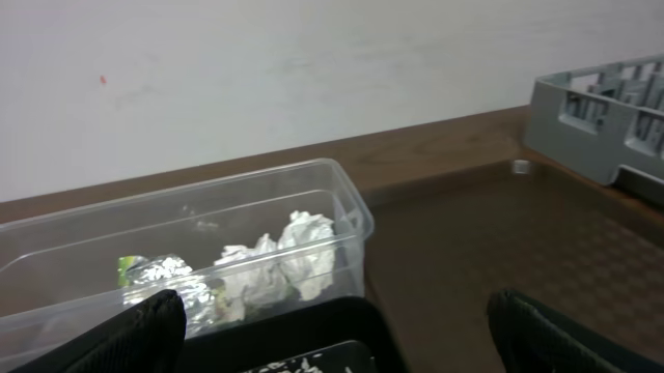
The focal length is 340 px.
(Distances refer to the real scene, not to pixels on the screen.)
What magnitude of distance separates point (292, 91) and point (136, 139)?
272 millimetres

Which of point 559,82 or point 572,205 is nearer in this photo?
point 572,205

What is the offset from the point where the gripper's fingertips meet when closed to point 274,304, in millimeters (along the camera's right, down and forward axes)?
(-46, 58, 168)

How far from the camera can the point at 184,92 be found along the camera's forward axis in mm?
542

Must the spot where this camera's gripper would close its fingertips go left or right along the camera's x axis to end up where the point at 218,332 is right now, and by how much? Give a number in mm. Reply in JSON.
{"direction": "left", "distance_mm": 83}

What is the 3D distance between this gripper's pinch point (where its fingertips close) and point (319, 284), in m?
0.170

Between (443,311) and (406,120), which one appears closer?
(443,311)

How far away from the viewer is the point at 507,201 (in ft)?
1.347

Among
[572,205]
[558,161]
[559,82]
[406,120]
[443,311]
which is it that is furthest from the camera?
[406,120]

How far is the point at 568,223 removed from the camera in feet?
1.190

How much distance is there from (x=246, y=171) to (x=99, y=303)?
1.219 feet

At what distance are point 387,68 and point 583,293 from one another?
0.447m

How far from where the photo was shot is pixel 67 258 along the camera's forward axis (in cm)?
31.3

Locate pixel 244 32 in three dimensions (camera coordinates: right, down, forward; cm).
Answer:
(-14.0, -24.0, 52.0)

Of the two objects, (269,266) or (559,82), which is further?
(559,82)

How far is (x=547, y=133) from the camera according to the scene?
1.604 ft

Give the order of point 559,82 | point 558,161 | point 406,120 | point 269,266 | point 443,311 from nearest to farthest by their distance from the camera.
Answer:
point 269,266 → point 443,311 → point 558,161 → point 559,82 → point 406,120

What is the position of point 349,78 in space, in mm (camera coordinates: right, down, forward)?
(25, -190, 587)

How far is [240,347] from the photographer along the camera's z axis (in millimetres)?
249

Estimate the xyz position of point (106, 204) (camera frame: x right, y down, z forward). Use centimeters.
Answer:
(-21.0, 1.6, 30.8)

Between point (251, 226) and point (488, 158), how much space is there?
37.1 cm

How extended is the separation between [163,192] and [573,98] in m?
0.507

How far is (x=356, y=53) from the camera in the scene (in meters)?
0.570

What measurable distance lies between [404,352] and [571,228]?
0.238 metres

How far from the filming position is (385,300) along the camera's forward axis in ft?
0.981

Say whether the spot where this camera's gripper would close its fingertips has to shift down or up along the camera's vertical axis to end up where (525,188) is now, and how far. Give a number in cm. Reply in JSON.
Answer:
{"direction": "up", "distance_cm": 3.3}

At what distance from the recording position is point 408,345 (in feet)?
0.850
